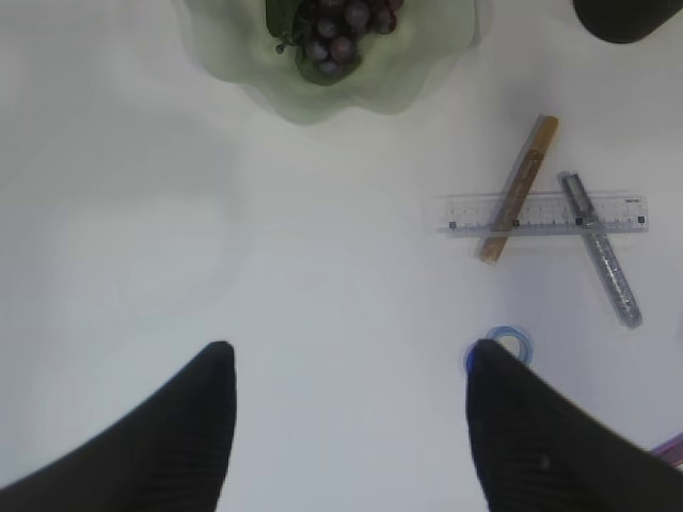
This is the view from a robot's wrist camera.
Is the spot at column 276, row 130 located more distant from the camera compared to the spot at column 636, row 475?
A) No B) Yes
B) Yes
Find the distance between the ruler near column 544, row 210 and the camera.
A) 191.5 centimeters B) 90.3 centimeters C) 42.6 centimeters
C) 42.6 centimeters
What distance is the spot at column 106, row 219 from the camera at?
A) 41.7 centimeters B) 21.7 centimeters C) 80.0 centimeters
A) 41.7 centimeters
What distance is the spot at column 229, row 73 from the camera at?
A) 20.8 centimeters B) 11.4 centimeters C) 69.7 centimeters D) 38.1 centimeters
D) 38.1 centimeters
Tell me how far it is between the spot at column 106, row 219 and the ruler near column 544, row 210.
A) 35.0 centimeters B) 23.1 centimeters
A) 35.0 centimeters
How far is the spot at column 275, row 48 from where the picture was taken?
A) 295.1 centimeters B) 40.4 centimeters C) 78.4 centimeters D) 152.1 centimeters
B) 40.4 centimeters
